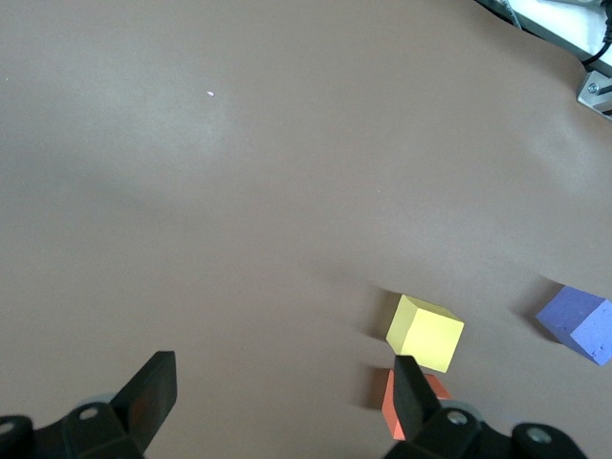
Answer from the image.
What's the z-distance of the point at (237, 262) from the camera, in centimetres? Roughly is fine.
46 cm from the camera.
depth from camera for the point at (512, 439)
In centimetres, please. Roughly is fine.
Maybe 10 cm.
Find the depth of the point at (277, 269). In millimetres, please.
Close to 466 mm.
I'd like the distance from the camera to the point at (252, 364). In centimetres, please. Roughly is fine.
About 48 cm.
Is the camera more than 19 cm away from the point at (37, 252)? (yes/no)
yes
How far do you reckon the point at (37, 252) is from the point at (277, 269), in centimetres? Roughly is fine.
Approximately 29 cm.
